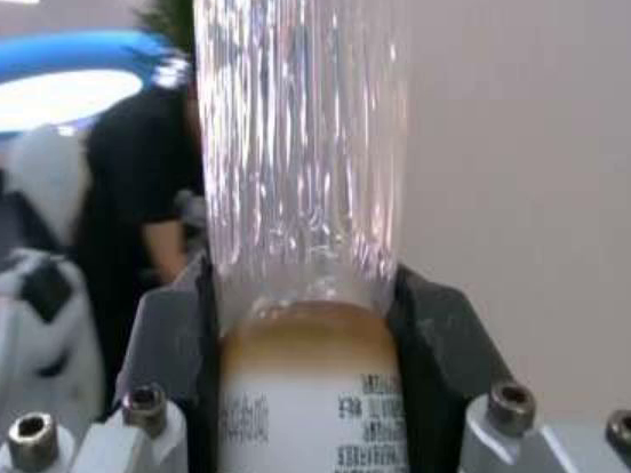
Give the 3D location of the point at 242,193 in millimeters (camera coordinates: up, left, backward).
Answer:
(6, 14, -106)

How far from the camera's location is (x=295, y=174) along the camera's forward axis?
10.6 cm

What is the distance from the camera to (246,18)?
10.7 cm

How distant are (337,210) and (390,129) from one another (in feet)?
0.054

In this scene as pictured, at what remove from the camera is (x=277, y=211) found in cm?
10.6

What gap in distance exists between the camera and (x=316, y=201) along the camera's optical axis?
107 mm

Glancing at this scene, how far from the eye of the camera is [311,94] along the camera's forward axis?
0.106m

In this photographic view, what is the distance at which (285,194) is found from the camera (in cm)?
10.6

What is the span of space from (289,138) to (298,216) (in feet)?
0.036

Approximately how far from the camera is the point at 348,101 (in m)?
0.108

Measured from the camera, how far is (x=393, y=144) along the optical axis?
0.374 ft

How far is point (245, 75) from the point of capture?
10.7cm

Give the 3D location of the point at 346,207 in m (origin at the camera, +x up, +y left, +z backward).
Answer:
(0.004, -0.006, -0.109)

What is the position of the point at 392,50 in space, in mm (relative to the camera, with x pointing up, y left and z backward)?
(27, -15, -113)
